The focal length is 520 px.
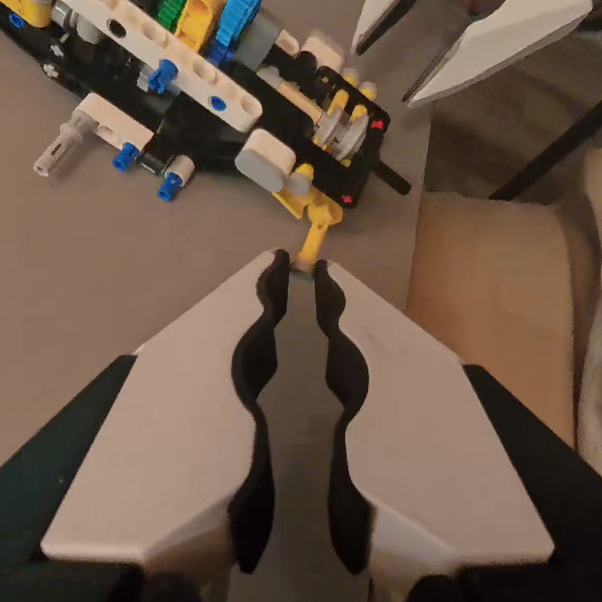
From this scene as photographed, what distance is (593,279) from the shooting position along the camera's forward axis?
0.266 m

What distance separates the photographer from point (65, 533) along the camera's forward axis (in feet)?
0.216

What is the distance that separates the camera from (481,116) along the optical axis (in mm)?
1431

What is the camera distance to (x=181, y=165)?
171mm

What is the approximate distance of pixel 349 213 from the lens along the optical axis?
0.202 m

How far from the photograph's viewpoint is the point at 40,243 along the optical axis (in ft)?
0.510

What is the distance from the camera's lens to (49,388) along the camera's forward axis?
14.1cm

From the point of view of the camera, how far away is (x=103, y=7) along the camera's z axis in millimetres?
138
